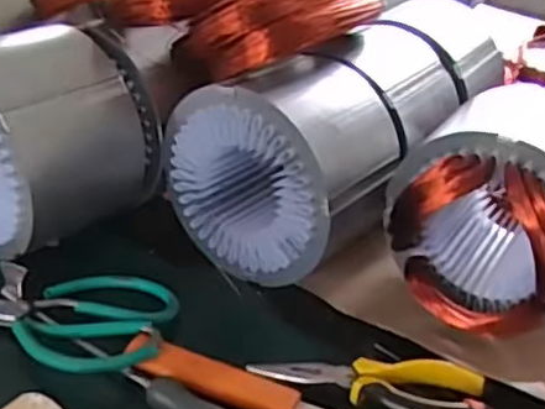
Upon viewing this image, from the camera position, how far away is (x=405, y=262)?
0.58 metres

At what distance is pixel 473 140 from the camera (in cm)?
52.3

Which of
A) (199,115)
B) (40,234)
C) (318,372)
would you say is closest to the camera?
(318,372)

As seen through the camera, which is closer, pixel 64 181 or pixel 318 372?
pixel 318 372

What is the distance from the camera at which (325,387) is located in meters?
0.49

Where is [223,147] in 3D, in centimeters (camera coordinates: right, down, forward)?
(-3.7, -4.2, 57.3)

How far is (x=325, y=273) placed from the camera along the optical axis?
0.61 metres

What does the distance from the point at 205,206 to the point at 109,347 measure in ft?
0.47

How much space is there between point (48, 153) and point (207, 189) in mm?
126

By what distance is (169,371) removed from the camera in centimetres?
49.5

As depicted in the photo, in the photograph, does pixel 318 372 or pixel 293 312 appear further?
pixel 293 312

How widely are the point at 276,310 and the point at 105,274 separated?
0.439 ft

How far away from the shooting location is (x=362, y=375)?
0.49 m

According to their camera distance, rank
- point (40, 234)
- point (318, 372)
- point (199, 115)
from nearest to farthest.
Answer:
point (318, 372)
point (199, 115)
point (40, 234)

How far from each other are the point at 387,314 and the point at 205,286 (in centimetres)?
14.4

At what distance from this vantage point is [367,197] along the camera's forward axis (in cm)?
58.3

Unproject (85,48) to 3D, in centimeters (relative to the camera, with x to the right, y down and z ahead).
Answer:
(-14.7, -12.3, 61.4)

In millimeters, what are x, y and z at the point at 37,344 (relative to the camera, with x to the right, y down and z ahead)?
(-156, 93, 513)

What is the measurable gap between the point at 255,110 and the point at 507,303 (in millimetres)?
229

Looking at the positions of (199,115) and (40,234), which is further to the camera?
(40,234)

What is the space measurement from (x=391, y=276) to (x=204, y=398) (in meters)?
0.20

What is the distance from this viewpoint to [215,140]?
574 mm

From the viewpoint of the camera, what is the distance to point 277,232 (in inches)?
22.37
